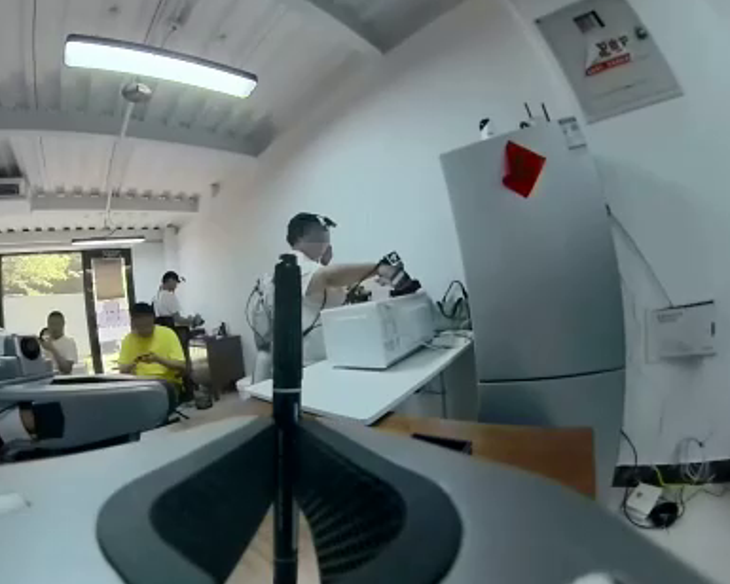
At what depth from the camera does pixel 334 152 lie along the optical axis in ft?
7.097

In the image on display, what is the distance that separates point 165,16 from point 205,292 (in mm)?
3616

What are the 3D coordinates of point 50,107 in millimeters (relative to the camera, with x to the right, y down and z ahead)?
(-2399, -1492, 1118)

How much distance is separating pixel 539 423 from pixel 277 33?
260.0 cm

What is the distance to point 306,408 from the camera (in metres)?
0.807

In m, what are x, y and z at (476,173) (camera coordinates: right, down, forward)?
(0.411, -0.410, 0.983)

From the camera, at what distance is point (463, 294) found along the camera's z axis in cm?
172.0

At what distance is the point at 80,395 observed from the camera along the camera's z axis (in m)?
0.107

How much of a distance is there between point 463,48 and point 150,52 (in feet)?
6.030

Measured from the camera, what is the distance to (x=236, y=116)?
2.255 m

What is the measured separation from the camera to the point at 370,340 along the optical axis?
1.092m

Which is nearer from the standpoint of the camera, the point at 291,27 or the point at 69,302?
the point at 291,27

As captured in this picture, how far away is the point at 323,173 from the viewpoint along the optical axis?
7.414 ft

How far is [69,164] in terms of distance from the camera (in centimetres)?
183.7

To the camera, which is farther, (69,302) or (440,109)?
(69,302)

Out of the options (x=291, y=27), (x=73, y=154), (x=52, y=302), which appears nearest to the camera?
(x=291, y=27)

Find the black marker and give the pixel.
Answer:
(285, 435)

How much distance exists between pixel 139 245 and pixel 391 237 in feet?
16.255
